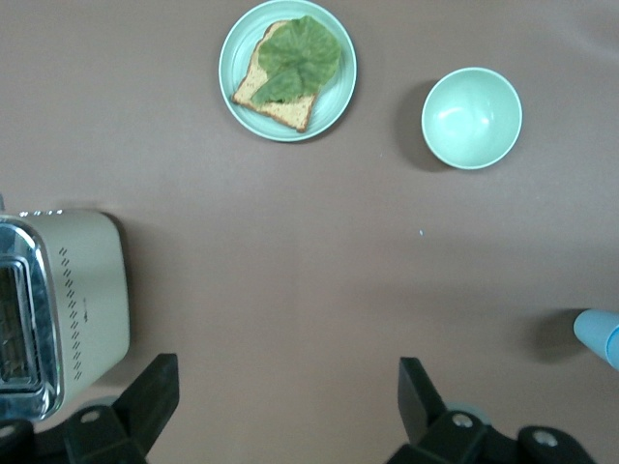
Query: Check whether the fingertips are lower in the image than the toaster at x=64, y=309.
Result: Yes.
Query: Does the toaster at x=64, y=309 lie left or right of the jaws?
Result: The toaster at x=64, y=309? left.
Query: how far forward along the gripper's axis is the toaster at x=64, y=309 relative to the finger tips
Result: The toaster at x=64, y=309: 28.1 centimeters.
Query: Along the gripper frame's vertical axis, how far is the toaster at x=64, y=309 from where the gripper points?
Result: Shift 5.2 centimeters down.
